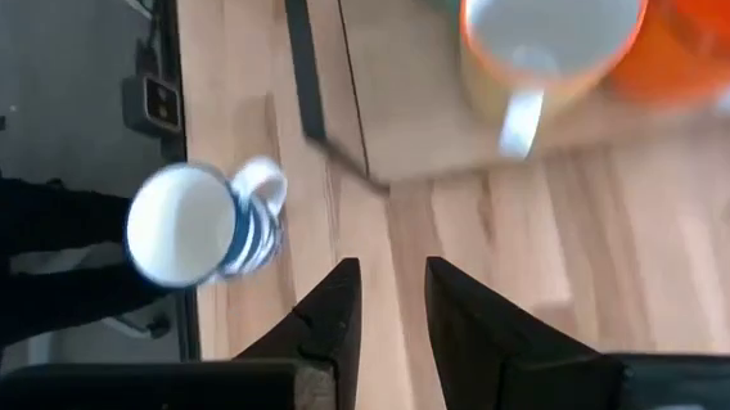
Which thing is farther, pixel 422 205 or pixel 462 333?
pixel 422 205

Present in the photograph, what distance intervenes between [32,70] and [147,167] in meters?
0.686

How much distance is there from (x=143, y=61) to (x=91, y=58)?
1.462 metres

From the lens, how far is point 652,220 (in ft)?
1.048

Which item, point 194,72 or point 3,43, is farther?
point 3,43

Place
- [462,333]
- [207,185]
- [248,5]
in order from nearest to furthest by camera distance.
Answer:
1. [462,333]
2. [207,185]
3. [248,5]

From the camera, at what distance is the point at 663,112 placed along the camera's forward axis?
0.937 feet

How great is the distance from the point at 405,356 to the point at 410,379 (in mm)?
18

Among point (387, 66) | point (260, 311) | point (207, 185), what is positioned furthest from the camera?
point (260, 311)

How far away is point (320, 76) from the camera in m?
0.385

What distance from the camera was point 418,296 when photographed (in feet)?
1.125

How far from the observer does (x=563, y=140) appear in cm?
29.6

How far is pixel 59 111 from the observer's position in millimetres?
1510

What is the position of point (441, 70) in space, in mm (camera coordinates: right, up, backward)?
(58, 103, -318)

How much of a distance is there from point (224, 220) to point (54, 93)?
170.7 centimetres

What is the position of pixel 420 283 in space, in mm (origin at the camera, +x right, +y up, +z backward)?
(46, -64, -344)

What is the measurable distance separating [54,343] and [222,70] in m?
1.409

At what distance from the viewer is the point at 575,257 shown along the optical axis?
0.326m

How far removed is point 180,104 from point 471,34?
30.6 centimetres

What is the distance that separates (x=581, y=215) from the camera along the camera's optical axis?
0.329 metres

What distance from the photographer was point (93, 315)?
1015 mm

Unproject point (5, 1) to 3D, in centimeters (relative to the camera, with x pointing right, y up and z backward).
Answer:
(-145.9, 82.4, -163.9)
